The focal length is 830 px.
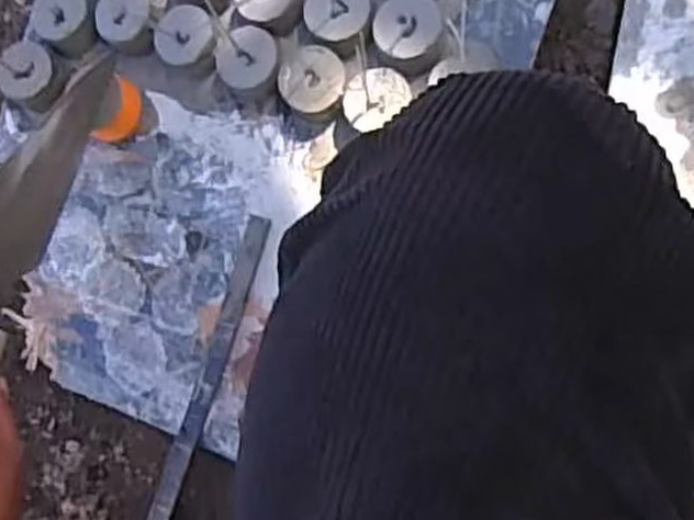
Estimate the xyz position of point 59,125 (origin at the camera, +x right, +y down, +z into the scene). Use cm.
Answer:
(-22.5, -10.5, 65.1)

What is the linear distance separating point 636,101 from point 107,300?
1.531 feet

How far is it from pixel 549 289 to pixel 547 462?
54 mm

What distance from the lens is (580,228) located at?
0.775 ft

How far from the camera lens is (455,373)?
0.248m

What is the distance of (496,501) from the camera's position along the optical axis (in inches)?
10.08

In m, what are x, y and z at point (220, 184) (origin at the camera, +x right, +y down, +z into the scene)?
(-0.108, -0.063, 0.704)

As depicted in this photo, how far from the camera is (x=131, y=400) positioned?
70.1 cm

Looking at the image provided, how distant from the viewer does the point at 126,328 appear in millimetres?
712

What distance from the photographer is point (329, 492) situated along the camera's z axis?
27.9 cm

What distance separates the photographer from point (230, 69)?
67.9cm

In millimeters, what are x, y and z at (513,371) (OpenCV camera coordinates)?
(49, 33, 243)

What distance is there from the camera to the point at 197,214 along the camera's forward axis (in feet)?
2.318

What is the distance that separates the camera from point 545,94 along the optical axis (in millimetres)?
267
